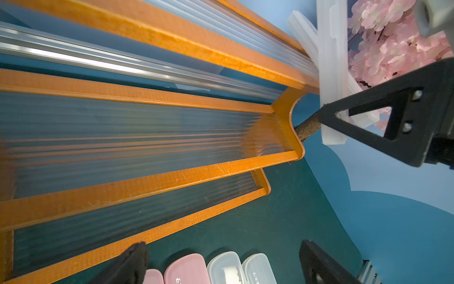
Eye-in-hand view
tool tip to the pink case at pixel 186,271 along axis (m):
0.099
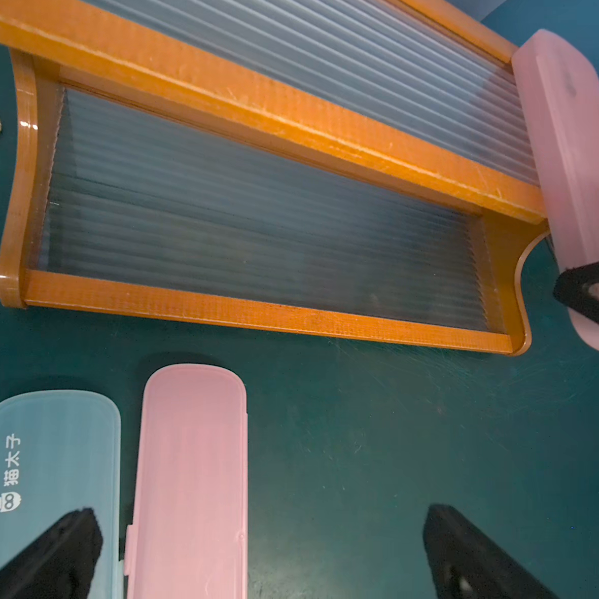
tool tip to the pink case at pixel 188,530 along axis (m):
0.074
